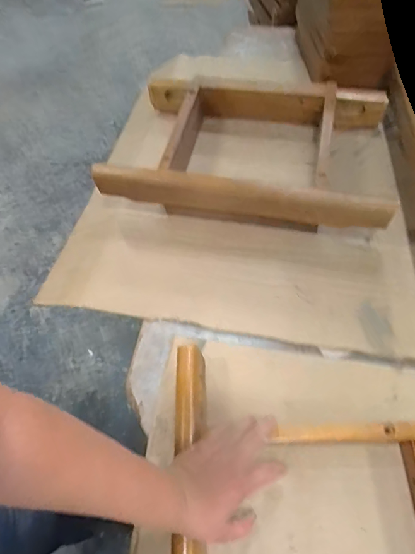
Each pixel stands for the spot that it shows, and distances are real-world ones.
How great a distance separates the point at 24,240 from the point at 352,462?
1483 millimetres

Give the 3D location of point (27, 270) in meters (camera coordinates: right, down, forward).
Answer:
(-0.686, -0.025, 1.521)

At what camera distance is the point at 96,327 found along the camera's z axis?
135.2 cm

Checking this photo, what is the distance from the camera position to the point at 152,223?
728 millimetres

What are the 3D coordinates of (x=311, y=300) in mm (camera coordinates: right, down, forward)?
(166, 38, 639)

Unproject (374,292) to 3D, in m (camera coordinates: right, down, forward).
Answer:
(0.266, 0.025, 0.633)

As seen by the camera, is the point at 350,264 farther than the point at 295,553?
Yes

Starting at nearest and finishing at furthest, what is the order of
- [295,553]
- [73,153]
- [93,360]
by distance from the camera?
[295,553]
[93,360]
[73,153]

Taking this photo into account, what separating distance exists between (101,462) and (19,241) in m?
1.47

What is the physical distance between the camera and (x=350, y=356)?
1.926ft

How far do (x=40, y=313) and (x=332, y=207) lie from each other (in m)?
1.18

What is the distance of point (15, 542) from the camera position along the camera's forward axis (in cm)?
59.1

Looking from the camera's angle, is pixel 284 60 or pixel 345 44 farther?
pixel 284 60

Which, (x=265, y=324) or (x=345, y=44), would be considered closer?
(x=265, y=324)

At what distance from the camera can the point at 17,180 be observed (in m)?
1.78

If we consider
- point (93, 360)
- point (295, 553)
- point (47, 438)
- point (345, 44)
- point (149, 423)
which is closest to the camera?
point (47, 438)

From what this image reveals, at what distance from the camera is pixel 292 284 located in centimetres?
65.7

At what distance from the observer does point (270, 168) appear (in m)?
0.77

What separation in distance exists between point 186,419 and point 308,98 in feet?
2.06

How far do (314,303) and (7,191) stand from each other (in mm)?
1576

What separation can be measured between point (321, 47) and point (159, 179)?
1.657 feet

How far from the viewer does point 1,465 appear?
270 mm

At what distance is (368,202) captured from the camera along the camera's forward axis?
59.0 centimetres
